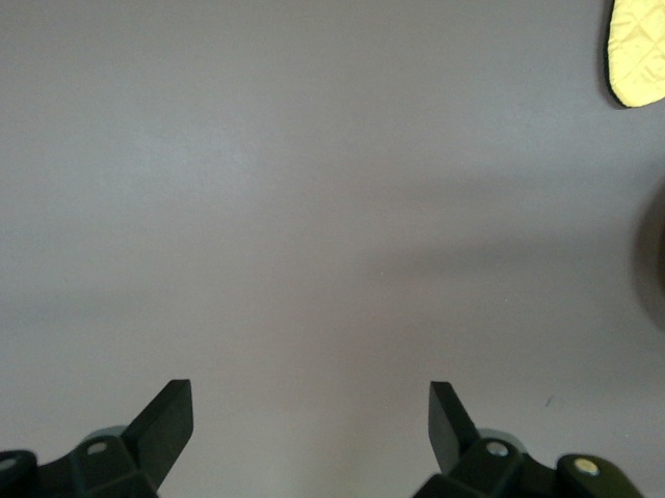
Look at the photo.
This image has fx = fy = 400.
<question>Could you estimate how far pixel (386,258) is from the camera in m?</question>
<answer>About 0.550 m from the camera.</answer>
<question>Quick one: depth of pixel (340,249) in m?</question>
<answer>Roughly 0.546 m.</answer>
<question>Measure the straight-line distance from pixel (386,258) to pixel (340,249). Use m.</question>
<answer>Looks like 0.064 m.</answer>
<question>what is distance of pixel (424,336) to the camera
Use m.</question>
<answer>0.574 m from the camera.</answer>
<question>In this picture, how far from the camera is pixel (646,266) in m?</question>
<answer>Roughly 0.558 m from the viewpoint.</answer>
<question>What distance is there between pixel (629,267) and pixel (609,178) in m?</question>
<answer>It's about 0.130 m.</answer>
